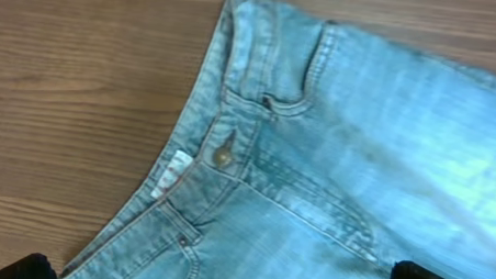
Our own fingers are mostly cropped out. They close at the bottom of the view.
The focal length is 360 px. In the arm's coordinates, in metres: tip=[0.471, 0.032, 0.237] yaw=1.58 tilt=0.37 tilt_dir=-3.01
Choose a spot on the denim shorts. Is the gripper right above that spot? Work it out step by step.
Denim shorts: pixel (360, 157)
Spot straight below the gripper: (233, 162)
Gap right in the image ≈ 0.116 m
Gap up in the image ≈ 0.007 m
Image right, in the arm's axes = (cos(yaw), sin(yaw)) = (cos(1.58), sin(1.58)) = (-0.009, 1.000)
Image up, in the arm's axes = (-sin(yaw), cos(yaw)) = (-1.000, -0.009)
Move = gap right × image right + gap up × image up = 0.116 × (-0.009, 1.000) + 0.007 × (-1.000, -0.009) = (-0.008, 0.116) m
Target = tip + move = (0.471, 0.032) + (-0.008, 0.116) = (0.463, 0.148) m
Distance to move = √((-0.008)² + 0.116²) = 0.116 m
Lined up (within 0.02 m)? 0.116 ≥ 0.02, so no
